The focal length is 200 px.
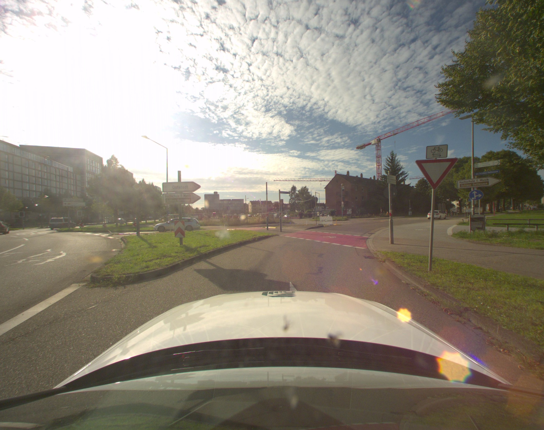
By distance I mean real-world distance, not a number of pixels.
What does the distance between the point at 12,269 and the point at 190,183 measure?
19.5 ft

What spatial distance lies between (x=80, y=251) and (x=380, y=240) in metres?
14.9

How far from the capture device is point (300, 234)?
14909 millimetres

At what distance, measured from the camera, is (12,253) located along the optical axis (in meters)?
8.84

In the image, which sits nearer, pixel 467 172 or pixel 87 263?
pixel 87 263

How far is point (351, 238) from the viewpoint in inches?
478

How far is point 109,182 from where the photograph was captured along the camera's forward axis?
4085cm

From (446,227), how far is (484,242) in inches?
402

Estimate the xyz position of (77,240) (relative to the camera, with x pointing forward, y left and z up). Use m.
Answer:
(14.21, 13.86, -1.81)

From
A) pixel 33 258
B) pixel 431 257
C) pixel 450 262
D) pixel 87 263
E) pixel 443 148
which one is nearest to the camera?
pixel 443 148

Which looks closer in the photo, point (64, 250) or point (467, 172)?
point (64, 250)

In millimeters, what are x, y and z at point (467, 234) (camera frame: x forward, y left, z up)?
(10816, -10183, -1108)

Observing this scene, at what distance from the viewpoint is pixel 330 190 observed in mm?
63944

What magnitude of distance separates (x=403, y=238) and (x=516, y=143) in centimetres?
666

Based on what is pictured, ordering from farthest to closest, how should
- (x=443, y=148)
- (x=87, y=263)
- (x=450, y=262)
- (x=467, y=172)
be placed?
(x=467, y=172), (x=87, y=263), (x=450, y=262), (x=443, y=148)

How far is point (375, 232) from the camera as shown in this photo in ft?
51.2

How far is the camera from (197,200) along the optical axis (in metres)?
9.16

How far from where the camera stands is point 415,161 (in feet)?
16.7

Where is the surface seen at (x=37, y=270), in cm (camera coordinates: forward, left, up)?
(595, 698, -163)

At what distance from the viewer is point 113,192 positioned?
40288 millimetres

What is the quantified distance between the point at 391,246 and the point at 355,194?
175 ft

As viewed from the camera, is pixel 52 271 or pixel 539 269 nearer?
pixel 539 269

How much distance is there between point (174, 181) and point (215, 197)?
2.00m
